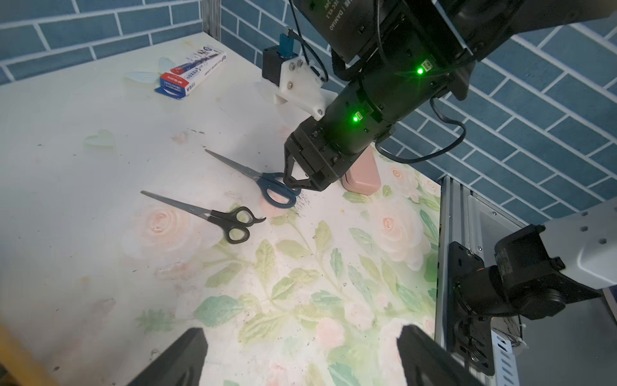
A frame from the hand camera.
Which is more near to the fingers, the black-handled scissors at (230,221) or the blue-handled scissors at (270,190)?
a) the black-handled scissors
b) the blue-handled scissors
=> a
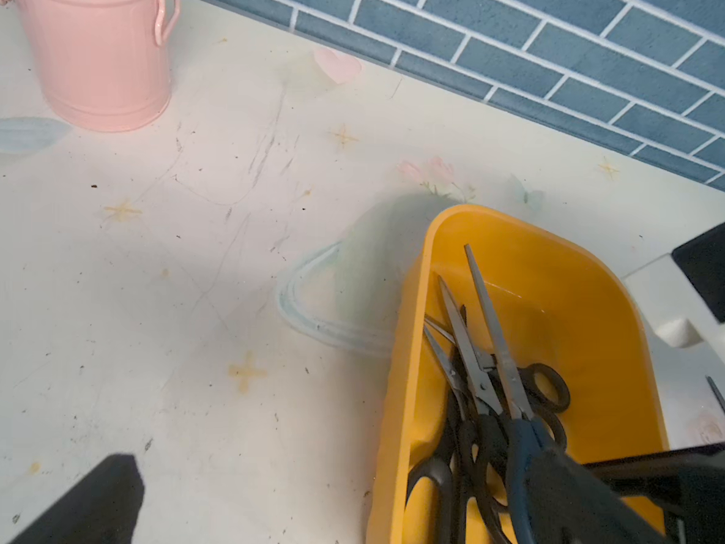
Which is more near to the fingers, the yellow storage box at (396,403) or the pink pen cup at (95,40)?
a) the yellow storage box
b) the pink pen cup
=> a
